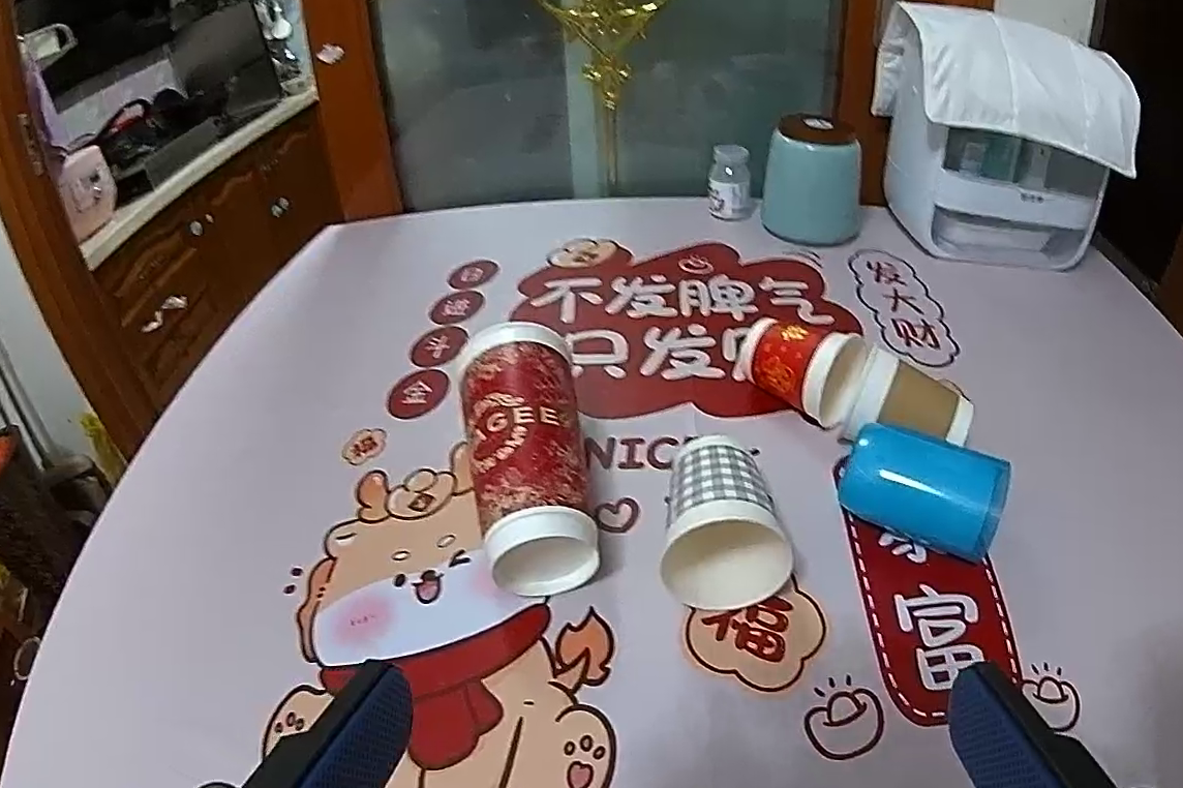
[request] Is the red paper cup at (519, 399) nearer to the camera than the teal canister at (812, 180), or the other way round?
[reply] the red paper cup
[request] How far is the teal canister at (812, 180) located from the red paper cup at (519, 399) (metres)? A rough figure will do.
[reply] around 0.44 metres
[request] width of the red paper cup at (519, 399) (metres)? A rough figure will do.
[reply] around 0.07 metres
